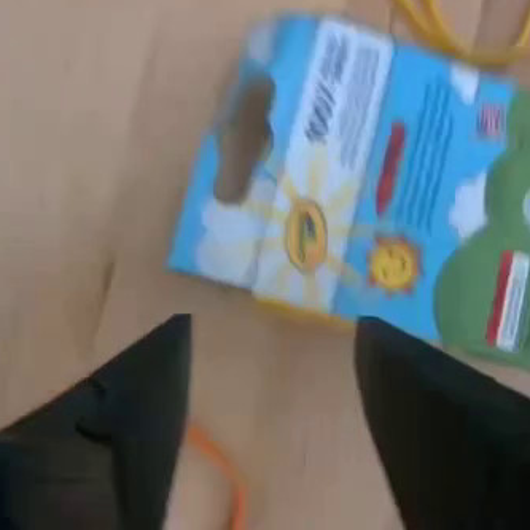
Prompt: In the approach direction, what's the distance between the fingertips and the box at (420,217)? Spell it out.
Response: one inch

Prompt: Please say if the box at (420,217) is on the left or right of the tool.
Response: right

